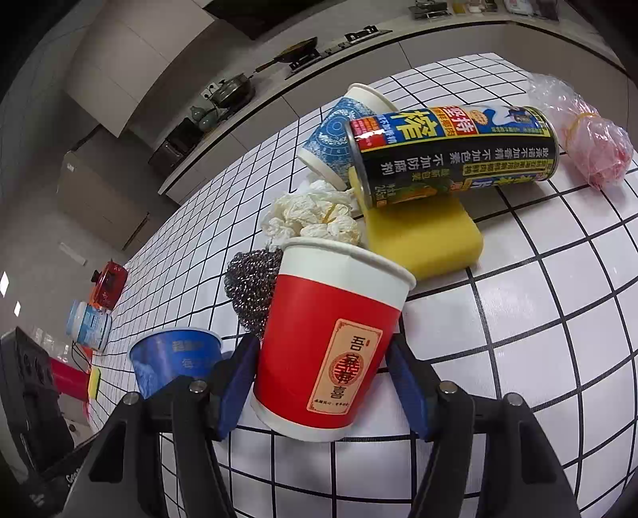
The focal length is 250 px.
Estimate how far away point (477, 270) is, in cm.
11.9
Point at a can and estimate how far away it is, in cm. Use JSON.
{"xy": [424, 152], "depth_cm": 9.7}
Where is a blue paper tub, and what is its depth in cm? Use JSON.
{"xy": [164, 355], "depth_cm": 13.1}
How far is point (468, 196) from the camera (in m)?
0.142
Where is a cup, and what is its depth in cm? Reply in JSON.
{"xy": [339, 295], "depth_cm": 8.8}
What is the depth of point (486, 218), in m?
0.128
